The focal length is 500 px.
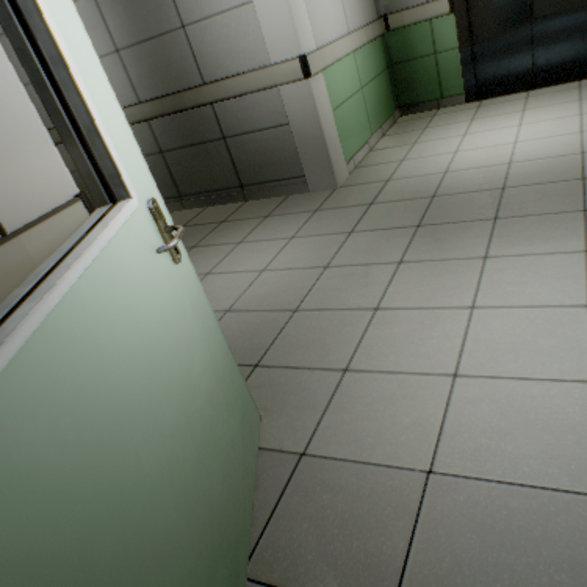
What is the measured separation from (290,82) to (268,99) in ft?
0.98

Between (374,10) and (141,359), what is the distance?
568cm

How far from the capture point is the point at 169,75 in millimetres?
4736

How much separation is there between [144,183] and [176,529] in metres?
1.01

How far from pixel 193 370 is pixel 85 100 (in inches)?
31.8

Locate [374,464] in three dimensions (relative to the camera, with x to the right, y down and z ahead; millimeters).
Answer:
(299, 622, 1801)

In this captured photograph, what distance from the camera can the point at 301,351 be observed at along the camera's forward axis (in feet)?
8.39

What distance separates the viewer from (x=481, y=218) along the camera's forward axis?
3227 millimetres

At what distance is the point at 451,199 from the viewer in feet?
11.9

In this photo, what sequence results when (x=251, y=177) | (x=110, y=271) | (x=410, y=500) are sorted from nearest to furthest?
1. (x=110, y=271)
2. (x=410, y=500)
3. (x=251, y=177)

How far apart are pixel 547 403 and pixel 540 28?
5.08m

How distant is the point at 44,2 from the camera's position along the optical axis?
1.25 meters

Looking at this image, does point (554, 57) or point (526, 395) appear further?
point (554, 57)

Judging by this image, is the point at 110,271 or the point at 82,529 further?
the point at 110,271

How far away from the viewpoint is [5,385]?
0.81 metres

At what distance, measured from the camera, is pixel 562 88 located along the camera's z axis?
5.24 m

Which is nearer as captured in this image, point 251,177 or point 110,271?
point 110,271

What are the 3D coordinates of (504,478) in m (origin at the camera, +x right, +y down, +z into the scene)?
(0.69, 0.60, 1.59)

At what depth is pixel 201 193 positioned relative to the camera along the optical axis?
5353 millimetres

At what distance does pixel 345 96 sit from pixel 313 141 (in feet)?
2.55

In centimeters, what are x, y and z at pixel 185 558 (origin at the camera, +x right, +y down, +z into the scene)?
(-26, 64, 121)

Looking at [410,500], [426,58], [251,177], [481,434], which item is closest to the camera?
[410,500]

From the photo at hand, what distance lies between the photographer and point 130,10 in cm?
454
